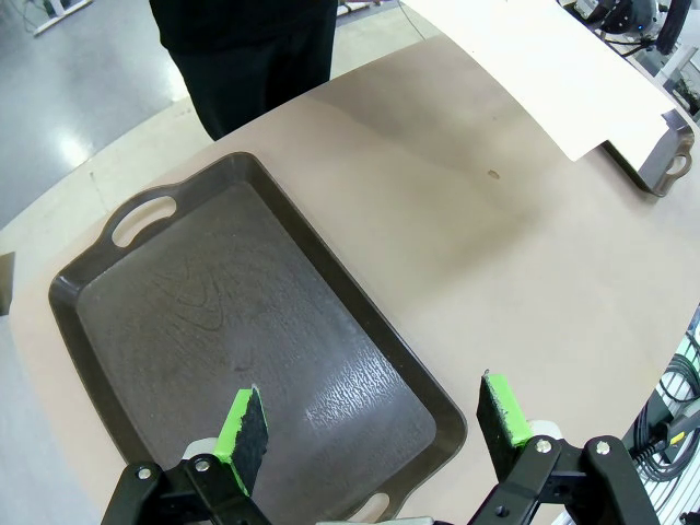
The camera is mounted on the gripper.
**I need to know if the empty dark brown handled tray at 242,340 is closer than 88 cm to the camera. Return a boolean.**
true

**Say the depth of point 27,174. Measure in centimetres. Just the number.**
124.1

**How far does the camera sit from point 115,45? Measure in centimetres. Just the number.**
151.9

**Relative to point 248,65, how far back does point 46,509 sit? Measure in centimetres. Just the number.**
27.8

